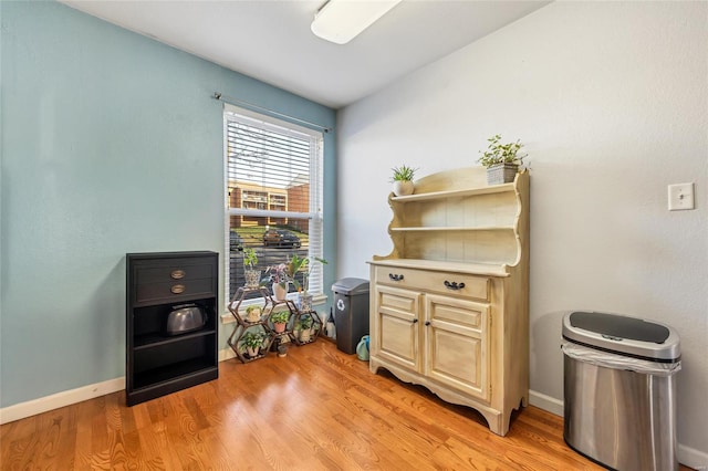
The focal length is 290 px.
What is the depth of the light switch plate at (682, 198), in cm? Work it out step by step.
Endpoints: (681, 182), (681, 210)
True size ≈ 14.1 cm
Size in pixels = 210 − 182 = 28 px
Depth = focal length × true size ÷ size in pixels = 290 × 14.1 ÷ 28 = 146.0 cm
